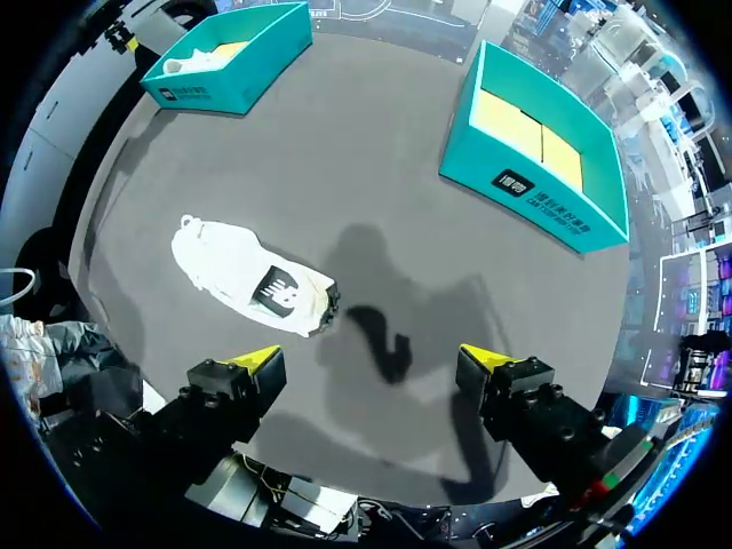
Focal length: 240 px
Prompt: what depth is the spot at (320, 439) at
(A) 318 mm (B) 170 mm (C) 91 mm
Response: A

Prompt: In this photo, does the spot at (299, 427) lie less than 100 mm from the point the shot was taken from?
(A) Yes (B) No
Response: B

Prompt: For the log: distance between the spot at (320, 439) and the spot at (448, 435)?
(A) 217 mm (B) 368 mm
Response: A

